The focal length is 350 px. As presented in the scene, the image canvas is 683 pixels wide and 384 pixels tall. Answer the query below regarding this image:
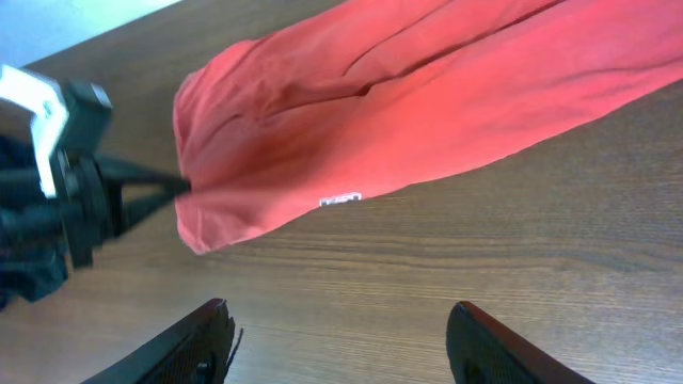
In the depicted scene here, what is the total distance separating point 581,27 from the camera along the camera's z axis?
11.80 inches

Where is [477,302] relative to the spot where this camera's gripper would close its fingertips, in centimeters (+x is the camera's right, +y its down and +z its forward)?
(12.3, 6.3, 20.8)

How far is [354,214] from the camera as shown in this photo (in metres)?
0.365

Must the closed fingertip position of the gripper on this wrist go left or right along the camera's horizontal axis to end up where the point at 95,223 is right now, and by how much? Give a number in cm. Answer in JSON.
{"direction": "left", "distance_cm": 18.5}

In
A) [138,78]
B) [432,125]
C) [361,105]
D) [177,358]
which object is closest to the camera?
[177,358]

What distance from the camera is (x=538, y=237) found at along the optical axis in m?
0.292

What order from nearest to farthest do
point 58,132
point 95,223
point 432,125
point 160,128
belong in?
point 58,132
point 95,223
point 432,125
point 160,128

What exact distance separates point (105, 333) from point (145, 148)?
27.3 cm

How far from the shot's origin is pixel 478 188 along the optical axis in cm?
31.9

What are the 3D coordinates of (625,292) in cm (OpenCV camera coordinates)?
(22.0, 7.8, 26.2)

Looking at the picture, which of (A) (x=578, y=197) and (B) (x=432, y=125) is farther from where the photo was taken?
(B) (x=432, y=125)

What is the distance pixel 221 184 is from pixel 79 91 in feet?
0.661

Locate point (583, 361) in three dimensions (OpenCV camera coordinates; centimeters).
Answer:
(18.9, 13.2, 26.5)

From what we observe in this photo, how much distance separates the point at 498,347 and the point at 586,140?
0.968 ft

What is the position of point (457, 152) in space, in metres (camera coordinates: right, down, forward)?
(0.114, -0.037, 0.331)

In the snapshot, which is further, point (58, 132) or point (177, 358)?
point (58, 132)

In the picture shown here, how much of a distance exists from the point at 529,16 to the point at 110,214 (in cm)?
41.0

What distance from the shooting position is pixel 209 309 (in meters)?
0.083

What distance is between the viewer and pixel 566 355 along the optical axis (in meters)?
0.270

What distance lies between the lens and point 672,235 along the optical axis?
0.842 ft

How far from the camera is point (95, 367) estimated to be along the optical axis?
0.485 m

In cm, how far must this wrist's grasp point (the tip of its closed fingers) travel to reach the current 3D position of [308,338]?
29.4

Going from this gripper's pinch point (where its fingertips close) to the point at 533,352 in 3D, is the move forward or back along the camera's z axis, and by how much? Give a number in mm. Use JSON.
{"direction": "back", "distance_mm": 30}

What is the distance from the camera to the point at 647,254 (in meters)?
0.261

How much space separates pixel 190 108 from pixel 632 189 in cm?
50.2

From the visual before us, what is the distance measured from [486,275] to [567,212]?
3.34 inches

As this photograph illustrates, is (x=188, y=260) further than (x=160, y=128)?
No
